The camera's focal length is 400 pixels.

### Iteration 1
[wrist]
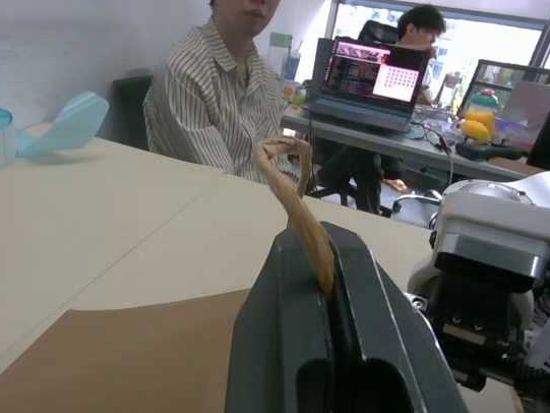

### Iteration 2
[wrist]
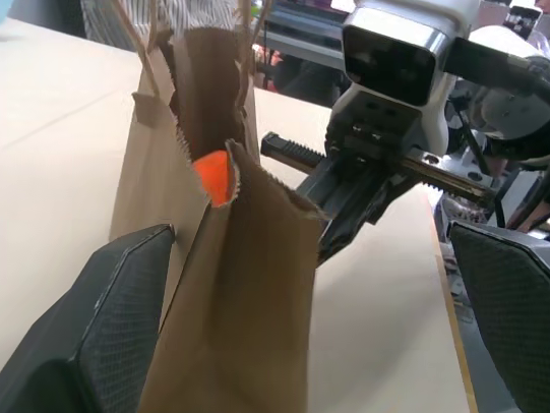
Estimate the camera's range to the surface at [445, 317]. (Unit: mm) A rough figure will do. Its depth is about 307 mm.
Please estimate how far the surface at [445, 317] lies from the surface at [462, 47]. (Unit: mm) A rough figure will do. ~219 mm
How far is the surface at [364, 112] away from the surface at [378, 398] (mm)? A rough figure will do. About 161 mm.
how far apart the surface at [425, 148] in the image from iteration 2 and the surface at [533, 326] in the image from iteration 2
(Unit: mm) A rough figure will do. Looks like 159 mm.
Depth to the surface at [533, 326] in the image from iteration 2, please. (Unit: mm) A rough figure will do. That's 68 mm.
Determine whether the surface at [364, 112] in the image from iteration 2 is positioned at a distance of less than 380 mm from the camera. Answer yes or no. Yes.
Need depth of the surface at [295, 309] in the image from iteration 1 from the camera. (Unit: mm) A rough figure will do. 61 mm.
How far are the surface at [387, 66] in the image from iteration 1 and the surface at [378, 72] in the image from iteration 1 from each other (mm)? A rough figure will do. ~31 mm
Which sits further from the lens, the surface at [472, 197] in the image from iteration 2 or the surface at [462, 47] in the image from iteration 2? The surface at [472, 197] in the image from iteration 2 lies farther out.
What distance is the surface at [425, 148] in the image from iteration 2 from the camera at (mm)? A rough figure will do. It's roughly 214 mm from the lens.
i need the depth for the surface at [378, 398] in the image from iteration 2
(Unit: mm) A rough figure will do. That's 228 mm.
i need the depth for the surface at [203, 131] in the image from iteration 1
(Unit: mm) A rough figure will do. It's roughly 858 mm from the lens.
